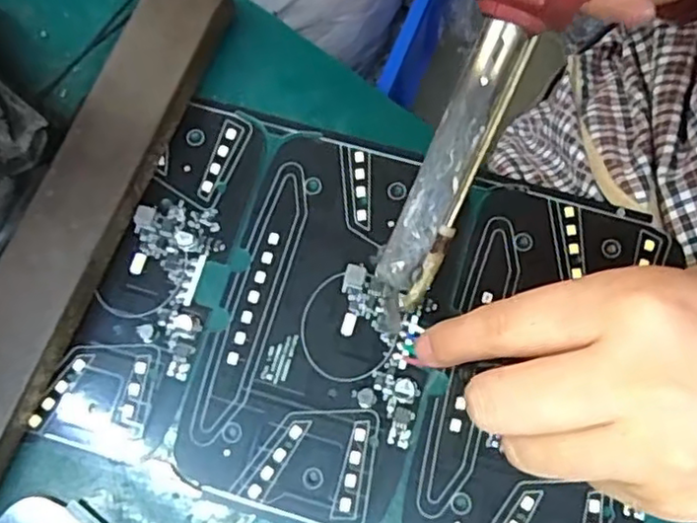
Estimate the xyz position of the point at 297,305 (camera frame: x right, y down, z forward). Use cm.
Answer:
(-1.8, 1.6, 23.8)

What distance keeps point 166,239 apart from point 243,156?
4.2 centimetres

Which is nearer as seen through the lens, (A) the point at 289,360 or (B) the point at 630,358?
(B) the point at 630,358

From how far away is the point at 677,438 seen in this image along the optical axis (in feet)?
0.514

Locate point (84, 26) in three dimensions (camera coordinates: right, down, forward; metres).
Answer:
(-0.106, -0.095, 0.268)

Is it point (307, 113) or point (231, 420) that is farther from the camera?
point (307, 113)

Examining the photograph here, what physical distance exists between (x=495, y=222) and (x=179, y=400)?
5.06 inches

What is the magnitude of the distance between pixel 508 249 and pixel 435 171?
63 millimetres

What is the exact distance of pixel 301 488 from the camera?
8.89 inches

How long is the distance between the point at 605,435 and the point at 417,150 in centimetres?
12.5

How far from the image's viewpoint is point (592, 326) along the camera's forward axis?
0.169 metres

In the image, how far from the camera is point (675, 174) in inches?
12.65

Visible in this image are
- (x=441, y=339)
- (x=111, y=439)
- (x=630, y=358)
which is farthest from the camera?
(x=111, y=439)

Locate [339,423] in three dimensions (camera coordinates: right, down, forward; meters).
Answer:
(-0.003, 0.055, 0.228)

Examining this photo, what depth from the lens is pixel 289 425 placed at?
23.0 centimetres

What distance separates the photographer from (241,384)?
0.766 feet

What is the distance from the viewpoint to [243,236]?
245 millimetres

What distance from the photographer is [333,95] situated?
254 millimetres

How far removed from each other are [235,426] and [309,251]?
6.6 centimetres

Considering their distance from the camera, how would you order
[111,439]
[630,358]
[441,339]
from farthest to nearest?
[111,439]
[441,339]
[630,358]

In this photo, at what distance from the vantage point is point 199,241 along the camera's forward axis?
245mm

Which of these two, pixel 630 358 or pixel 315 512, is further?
pixel 315 512

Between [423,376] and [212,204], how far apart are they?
0.099 m
